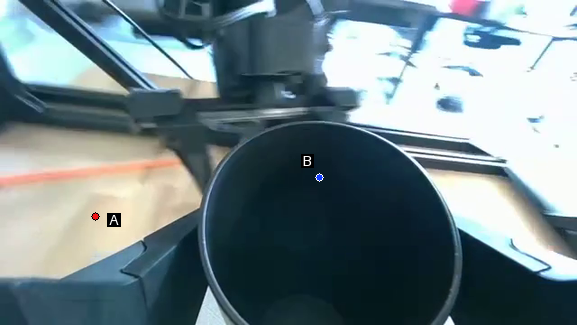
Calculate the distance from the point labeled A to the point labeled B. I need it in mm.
287
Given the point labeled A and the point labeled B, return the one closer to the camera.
point labeled B
